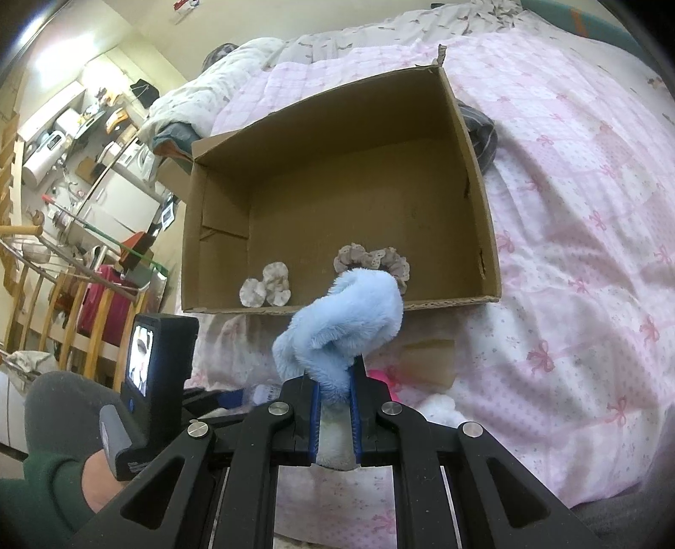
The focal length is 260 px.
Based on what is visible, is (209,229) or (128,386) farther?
(209,229)

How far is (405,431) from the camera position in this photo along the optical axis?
0.063m

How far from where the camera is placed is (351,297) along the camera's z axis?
98 mm

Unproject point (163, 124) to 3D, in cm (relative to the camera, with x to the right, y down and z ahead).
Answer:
(-41.9, -37.6, 45.3)

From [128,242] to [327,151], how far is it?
171.7 cm

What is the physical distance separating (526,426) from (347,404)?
0.152 m

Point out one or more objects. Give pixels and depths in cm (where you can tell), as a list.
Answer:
- green sleeve [36, 499]
- fluffy blue plush [342, 325]: 9.5 cm
- open cardboard box [219, 219]: 29.1 cm
- beige lace scrunchie [371, 260]

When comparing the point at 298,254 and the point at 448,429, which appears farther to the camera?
the point at 298,254

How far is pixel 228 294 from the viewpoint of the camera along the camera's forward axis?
294mm

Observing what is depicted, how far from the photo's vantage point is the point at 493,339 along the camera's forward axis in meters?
0.168

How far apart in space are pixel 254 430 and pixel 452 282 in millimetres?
201

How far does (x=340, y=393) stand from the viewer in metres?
0.094

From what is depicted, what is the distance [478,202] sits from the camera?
0.146 m

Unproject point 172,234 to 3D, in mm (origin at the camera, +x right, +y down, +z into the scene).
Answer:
(-1342, -348, 1810)

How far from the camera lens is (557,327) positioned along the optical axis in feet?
0.473

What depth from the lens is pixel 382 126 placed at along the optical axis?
0.228 meters

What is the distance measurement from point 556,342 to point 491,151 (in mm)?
212

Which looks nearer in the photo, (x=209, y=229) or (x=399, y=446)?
(x=399, y=446)
